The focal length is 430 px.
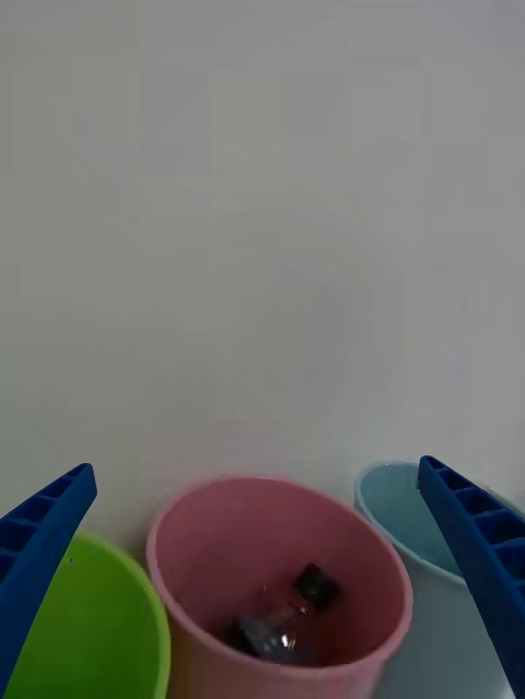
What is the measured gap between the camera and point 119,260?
0.239 metres

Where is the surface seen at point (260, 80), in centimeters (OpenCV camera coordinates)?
(0.0, -17.0, 26.6)

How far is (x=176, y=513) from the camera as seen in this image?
0.296 metres

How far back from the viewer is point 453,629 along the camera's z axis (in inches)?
11.33

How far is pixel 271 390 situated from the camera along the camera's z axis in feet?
1.080

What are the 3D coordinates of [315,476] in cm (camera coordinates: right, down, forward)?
(5.0, 11.5, 39.4)

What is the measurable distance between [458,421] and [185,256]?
15.59 inches

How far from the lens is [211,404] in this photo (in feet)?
0.997

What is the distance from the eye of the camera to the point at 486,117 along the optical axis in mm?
369

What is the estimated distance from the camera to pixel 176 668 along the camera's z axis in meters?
0.219

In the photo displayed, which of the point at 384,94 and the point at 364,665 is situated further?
the point at 384,94

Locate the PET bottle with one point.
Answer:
[287, 623]

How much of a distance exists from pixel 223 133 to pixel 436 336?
0.918 feet

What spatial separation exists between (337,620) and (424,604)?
0.064 meters

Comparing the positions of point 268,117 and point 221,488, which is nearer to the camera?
point 268,117

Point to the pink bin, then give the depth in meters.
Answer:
[186,567], 0.314 meters

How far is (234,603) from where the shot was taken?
345 millimetres

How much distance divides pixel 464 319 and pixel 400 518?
207 millimetres

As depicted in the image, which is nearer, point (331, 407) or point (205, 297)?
point (205, 297)
